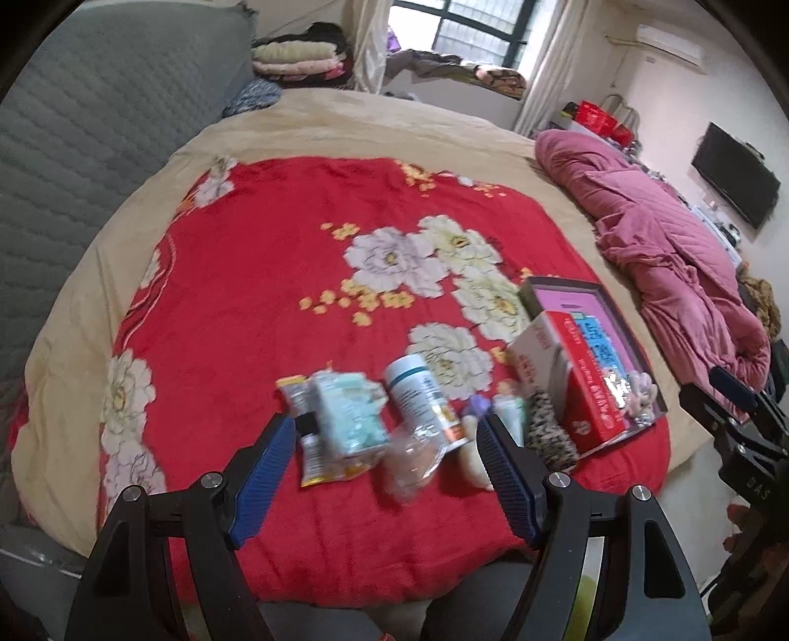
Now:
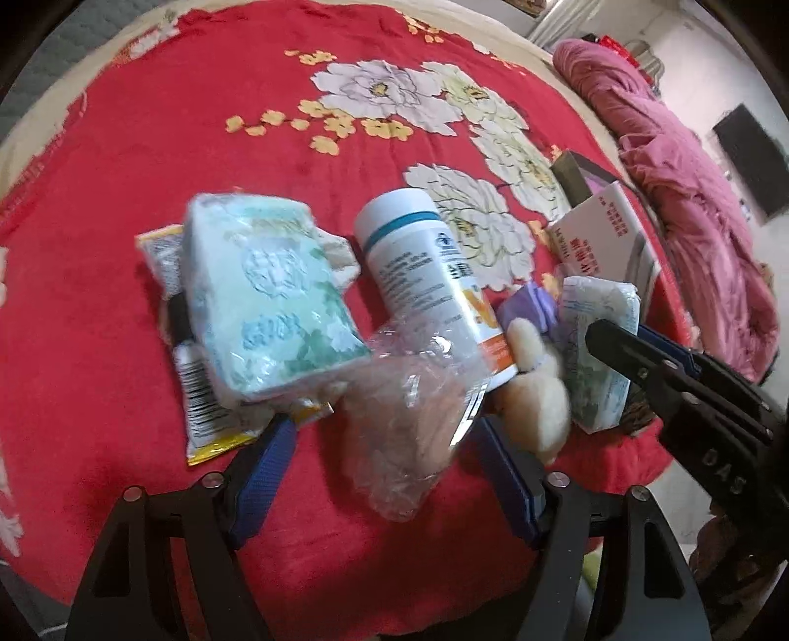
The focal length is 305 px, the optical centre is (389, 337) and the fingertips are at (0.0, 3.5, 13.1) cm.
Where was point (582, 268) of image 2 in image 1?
[526, 373]
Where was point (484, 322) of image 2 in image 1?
[448, 419]
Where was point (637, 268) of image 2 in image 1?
[557, 369]
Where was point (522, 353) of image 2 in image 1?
[468, 432]
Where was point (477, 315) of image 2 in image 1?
[444, 416]
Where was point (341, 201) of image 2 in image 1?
[375, 359]
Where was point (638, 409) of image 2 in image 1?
[551, 455]
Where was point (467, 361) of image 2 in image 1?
[437, 438]
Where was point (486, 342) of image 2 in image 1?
[449, 428]
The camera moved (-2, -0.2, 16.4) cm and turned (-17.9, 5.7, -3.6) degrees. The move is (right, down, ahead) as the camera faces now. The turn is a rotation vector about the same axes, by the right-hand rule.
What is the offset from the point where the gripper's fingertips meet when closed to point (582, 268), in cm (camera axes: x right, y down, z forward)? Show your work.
In image 1: (526, 373)
Lens distortion: too large to triangulate
Depth by eye ~ 20.7 cm
Right of the camera ~ 15.7 cm
Down from the camera ~ -5.6 cm
From the fingertips = (right, down, depth) - fingertips = (15.7, -5.6, 20.7) - (0.0, 3.5, 13.1) = (15.7, -9.1, 7.6) cm
Would closing now pinch that exact spot? no
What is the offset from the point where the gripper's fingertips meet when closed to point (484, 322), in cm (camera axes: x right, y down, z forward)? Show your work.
In image 1: (448, 419)
Lens distortion: small
Corrected for the turn = (448, 419) rotated by (17.9, -5.7, 3.6) degrees = (413, 324)
Shift in x = 413 - 484 = -71 px
Pixels from centre = 413 - 389 = 24 px
Depth = (focal length * move right - pixels from centre * move ahead) / shift = (305 * (-2) - 24 * 16.4) / (-71) = (-610 - 393.6) / (-71) = -1003.6 / (-71) = 14.1 cm
Right of the camera ~ 4.6 cm
Down from the camera ~ -0.7 cm
From the fingertips = (right, down, depth) - fingertips = (4.6, -0.7, 14.1) - (0.0, 3.5, 13.1) = (4.6, -4.2, 1.0) cm
Would closing now pinch that exact spot? no
